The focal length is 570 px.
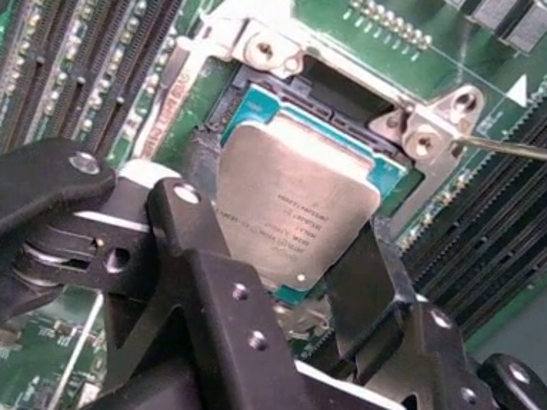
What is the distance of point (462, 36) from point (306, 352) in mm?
109

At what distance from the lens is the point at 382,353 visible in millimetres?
119

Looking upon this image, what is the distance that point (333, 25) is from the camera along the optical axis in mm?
134

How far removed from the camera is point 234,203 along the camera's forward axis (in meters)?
0.15

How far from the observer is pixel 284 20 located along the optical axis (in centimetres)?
13.1

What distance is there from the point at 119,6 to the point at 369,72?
0.197 ft

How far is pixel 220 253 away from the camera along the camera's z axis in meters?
0.09

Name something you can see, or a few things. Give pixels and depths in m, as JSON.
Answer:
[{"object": "cpu", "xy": [294, 200], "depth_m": 0.145}]

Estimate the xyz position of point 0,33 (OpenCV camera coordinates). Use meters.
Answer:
(-0.061, -0.038, 0.124)

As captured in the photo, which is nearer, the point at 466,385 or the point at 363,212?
the point at 466,385

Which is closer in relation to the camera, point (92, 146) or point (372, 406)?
point (372, 406)

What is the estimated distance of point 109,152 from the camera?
14.8 centimetres

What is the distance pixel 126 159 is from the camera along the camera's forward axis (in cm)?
14.9

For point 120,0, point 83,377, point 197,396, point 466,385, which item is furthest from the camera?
point 83,377

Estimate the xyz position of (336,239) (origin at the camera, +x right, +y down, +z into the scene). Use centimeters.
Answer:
(1.7, 0.9, 15.2)

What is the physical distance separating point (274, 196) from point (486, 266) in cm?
7.0

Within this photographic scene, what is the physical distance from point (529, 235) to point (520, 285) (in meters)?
0.02

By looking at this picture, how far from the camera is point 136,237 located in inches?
4.04
